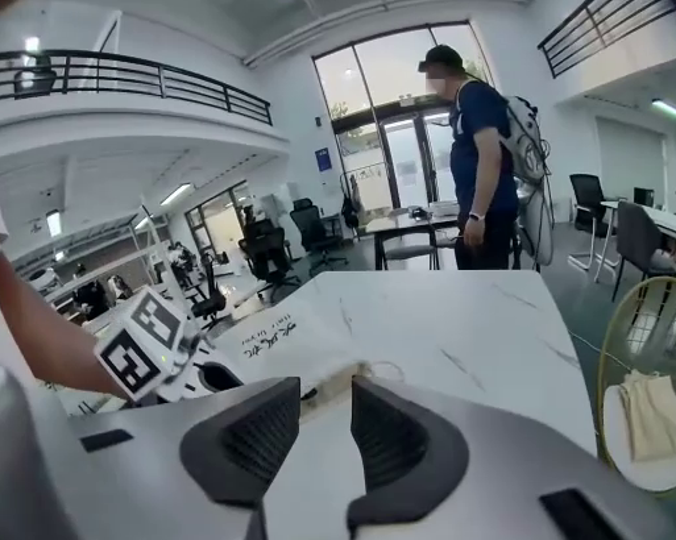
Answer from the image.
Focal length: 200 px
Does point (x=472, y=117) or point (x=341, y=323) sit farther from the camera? point (x=472, y=117)
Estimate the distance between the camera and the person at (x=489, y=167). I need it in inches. around 25.5 inches
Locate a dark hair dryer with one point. I don't see a dark hair dryer.
